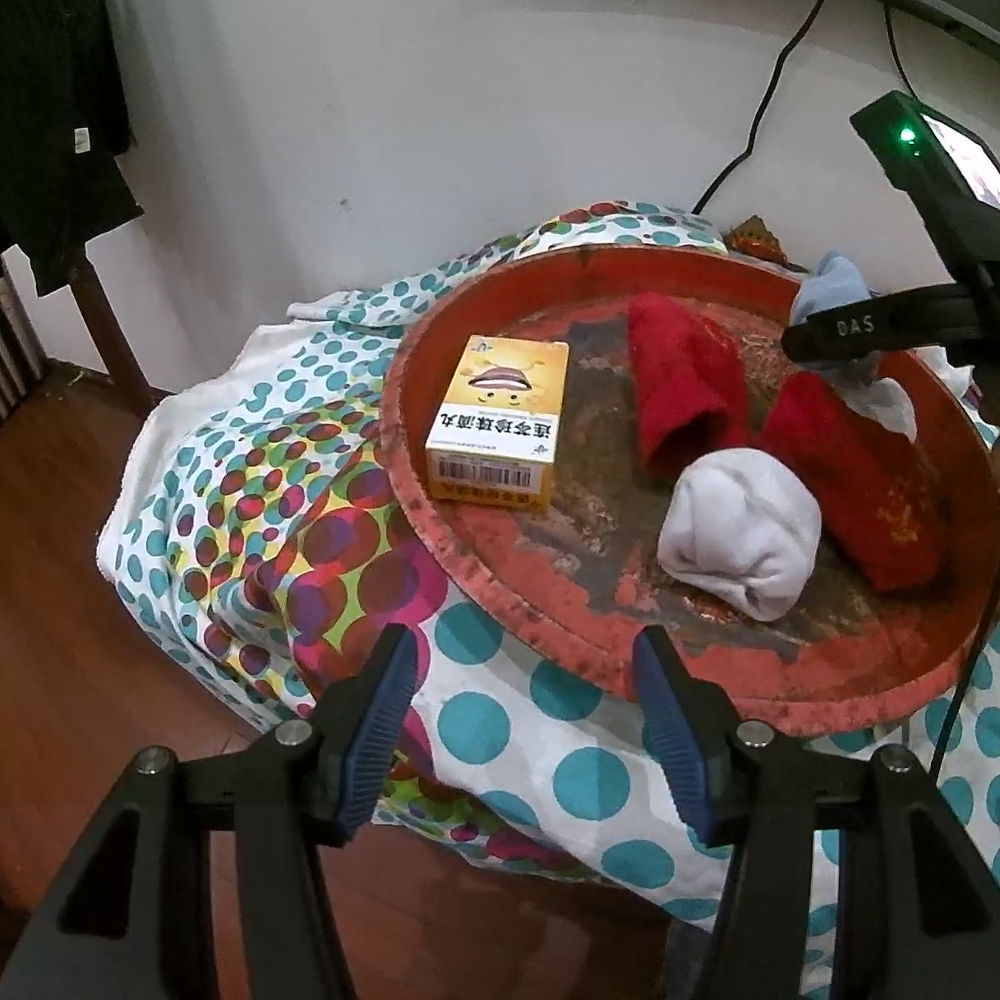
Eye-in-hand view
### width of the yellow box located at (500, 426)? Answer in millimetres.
51 millimetres

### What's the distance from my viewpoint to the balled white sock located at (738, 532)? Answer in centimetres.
15.9 centimetres

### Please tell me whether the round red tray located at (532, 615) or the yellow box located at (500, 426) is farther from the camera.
the yellow box

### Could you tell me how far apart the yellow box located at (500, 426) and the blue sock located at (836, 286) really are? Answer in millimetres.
195 millimetres

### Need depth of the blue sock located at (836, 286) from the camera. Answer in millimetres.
212 millimetres

